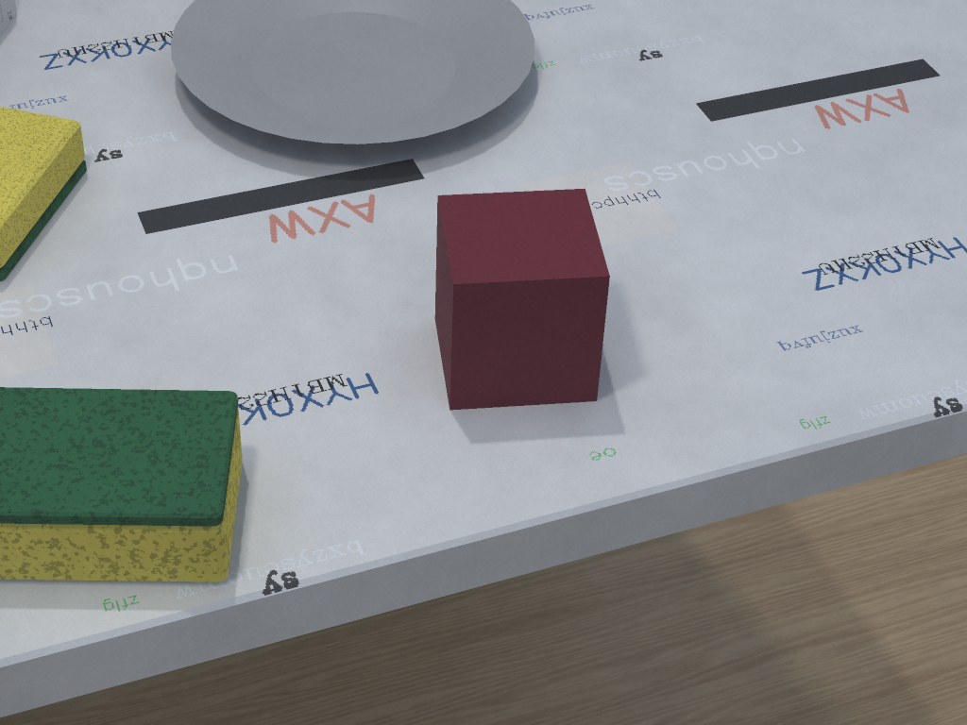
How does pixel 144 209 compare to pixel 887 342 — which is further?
pixel 144 209

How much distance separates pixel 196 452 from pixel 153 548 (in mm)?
38

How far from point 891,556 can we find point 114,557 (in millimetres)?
1166

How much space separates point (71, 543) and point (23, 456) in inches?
1.46

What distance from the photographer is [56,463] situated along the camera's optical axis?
0.630 metres

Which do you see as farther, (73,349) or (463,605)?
(463,605)

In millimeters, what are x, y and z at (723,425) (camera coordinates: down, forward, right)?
(25, 710, 95)

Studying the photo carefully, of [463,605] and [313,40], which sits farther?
[463,605]

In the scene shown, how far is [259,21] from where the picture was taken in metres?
0.912

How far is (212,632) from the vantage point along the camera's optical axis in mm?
639

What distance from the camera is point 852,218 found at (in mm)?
816

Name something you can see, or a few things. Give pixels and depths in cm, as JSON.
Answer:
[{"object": "plate", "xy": [352, 64], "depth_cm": 89.2}]

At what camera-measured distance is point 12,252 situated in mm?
763

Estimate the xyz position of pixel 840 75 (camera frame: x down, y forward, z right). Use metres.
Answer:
(-0.146, 0.908, 0.182)

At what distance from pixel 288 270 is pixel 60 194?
11.4 cm

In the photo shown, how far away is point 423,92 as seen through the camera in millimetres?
875

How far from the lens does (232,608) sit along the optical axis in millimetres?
634

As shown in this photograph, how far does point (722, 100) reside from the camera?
2.908 ft
